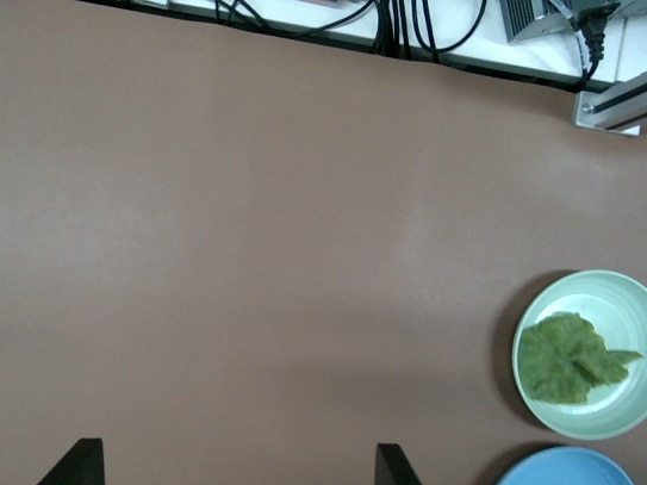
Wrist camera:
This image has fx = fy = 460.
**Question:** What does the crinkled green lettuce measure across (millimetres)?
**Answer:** 113 millimeters

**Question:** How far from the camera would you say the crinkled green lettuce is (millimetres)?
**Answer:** 542 millimeters

